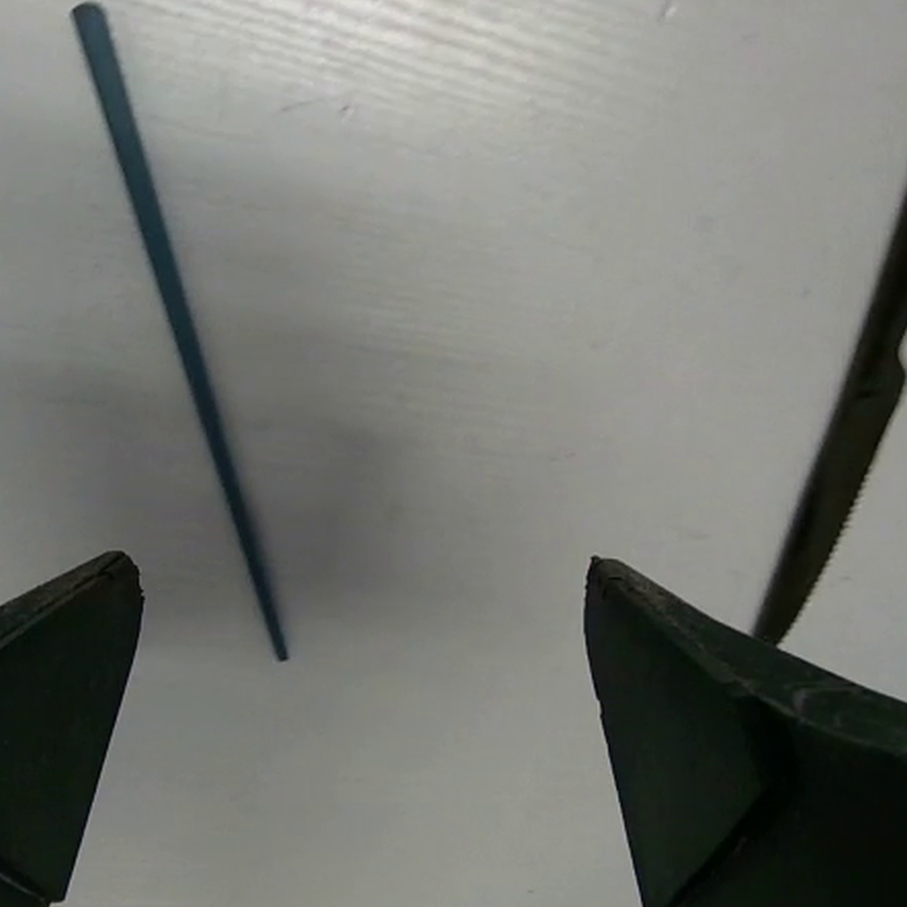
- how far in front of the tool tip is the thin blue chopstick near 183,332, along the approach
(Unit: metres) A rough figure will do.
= 0.08
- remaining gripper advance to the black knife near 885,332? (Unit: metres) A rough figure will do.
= 0.11
